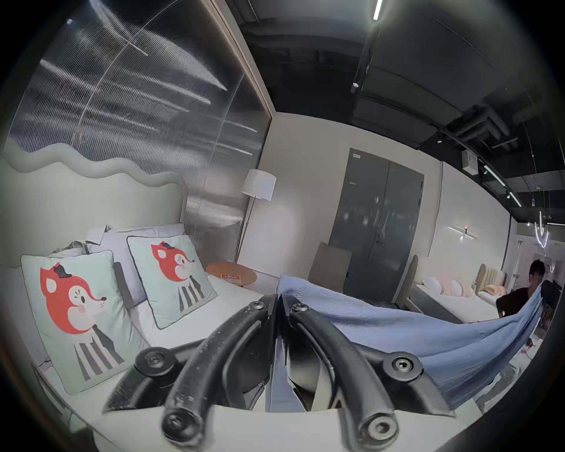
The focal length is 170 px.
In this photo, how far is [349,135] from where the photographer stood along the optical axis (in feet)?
7.651

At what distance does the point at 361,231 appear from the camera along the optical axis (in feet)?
7.881

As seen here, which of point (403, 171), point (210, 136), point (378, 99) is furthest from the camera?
point (403, 171)

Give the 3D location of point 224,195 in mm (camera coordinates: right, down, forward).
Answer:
(-674, -351, 1827)

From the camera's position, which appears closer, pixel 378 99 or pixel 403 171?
pixel 378 99

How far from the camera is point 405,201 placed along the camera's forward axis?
224.6cm

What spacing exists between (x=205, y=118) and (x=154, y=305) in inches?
55.08

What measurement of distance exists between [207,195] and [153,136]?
829 mm

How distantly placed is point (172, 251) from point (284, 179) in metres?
2.109

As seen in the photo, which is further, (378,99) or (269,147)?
(269,147)

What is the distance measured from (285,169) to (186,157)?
167.8 centimetres

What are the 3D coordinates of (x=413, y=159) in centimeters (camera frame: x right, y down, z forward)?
(224.1, -113.3, 216.1)

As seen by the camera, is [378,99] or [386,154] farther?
[386,154]

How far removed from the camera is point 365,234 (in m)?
2.394

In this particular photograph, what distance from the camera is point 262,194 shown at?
182.5 cm

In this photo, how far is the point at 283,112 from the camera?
2488mm

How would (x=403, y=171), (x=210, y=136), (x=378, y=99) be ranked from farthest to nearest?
1. (x=403, y=171)
2. (x=378, y=99)
3. (x=210, y=136)

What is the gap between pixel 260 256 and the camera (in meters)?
2.647

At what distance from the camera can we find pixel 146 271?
1.748 ft

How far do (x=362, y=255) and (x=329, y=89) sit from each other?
3.016m

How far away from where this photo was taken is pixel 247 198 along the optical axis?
2.477 metres

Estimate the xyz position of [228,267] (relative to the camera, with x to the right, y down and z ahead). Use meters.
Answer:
(-0.549, 0.423, 1.592)

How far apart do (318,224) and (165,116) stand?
228.1 centimetres
